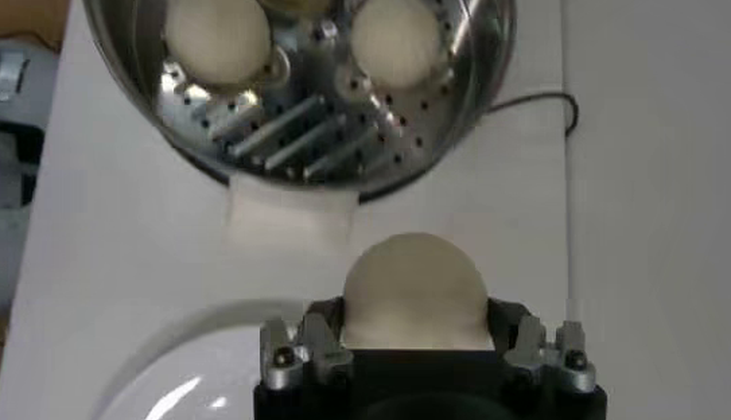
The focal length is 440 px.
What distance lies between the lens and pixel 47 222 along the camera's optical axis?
467 millimetres

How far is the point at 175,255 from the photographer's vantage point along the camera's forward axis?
47.7 centimetres

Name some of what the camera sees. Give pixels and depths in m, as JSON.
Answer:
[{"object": "steamed baozi", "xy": [413, 291], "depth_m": 0.219}]

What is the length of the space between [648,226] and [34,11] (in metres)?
1.51

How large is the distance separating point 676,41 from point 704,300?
0.37 m

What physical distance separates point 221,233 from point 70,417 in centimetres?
22.1

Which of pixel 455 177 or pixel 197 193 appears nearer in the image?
pixel 197 193

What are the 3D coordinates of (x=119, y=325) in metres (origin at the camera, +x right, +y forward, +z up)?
(-0.248, 0.461, -0.116)

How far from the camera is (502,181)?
536 mm

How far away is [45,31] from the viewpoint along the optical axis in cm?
120.5

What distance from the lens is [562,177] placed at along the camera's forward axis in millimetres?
547

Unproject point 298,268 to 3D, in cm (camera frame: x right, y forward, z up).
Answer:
(-7.3, 49.0, -6.4)

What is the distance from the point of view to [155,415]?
44.3cm

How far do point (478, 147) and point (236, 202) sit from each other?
0.34 m

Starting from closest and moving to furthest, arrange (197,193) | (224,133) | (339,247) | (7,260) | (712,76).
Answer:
1. (339,247)
2. (224,133)
3. (197,193)
4. (712,76)
5. (7,260)

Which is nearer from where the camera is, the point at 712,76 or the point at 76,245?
the point at 76,245

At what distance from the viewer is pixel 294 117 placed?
1.197 feet

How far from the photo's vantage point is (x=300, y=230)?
0.30m
